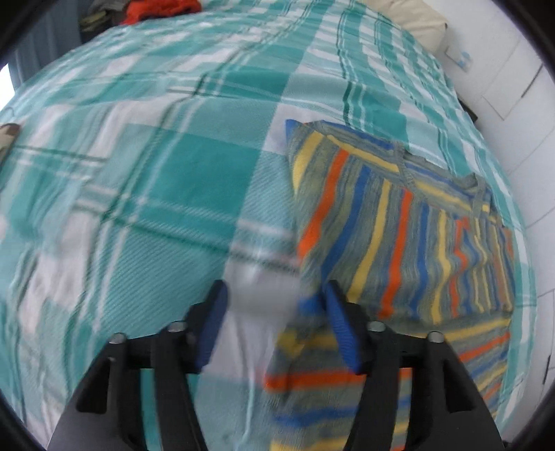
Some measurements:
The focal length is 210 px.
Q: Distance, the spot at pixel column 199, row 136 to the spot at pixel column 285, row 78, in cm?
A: They're about 14.5 cm apart.
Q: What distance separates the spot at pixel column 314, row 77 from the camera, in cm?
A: I'd say 22.8 cm.
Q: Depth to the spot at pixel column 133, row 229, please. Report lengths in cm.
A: Approximately 12.2 cm.
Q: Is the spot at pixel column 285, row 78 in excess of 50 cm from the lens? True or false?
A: false
